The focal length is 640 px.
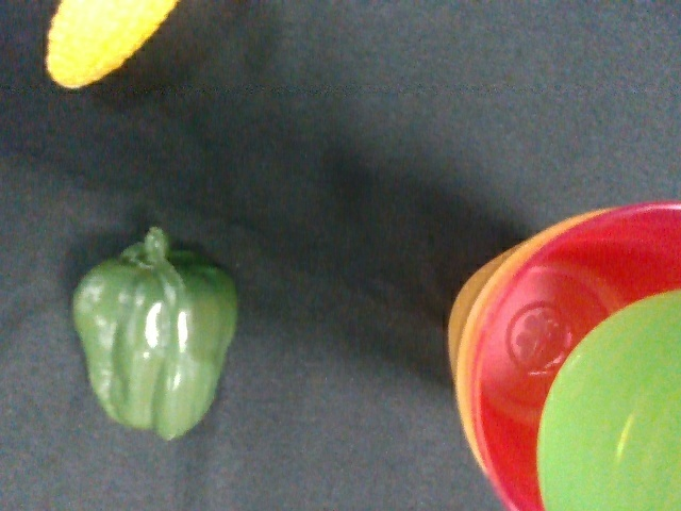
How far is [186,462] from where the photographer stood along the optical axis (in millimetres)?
232

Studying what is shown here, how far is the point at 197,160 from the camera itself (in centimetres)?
23.1

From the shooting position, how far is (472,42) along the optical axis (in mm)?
228

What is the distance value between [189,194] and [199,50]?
0.051 metres

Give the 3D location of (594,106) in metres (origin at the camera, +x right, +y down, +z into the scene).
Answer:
(0.088, -0.052, 0.227)

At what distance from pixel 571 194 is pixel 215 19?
5.50 inches

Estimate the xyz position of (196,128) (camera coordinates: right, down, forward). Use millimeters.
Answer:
(-52, -46, 231)

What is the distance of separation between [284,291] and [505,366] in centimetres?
8.0

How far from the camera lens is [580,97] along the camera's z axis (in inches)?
8.96

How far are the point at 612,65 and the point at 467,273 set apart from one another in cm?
8.8

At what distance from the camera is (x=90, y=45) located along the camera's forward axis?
210mm

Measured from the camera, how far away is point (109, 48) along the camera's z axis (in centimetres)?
21.1

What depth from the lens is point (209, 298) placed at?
19.5 centimetres

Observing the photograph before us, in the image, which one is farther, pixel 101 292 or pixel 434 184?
pixel 434 184

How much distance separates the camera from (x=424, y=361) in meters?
0.230

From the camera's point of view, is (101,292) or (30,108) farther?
(30,108)

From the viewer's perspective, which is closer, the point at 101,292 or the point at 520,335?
the point at 101,292

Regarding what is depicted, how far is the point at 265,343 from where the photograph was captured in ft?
0.758

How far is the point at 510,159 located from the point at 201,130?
0.360 feet

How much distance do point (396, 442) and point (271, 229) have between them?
0.288 feet

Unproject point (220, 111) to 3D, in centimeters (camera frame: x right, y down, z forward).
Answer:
(-4.3, -5.2, 23.1)
